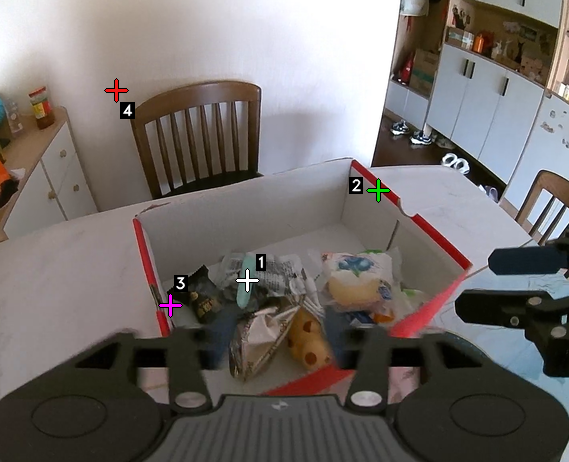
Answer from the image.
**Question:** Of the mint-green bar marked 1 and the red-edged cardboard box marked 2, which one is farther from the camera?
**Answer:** the red-edged cardboard box

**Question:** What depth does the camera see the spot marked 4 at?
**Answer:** 78 cm

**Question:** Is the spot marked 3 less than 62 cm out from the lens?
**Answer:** yes

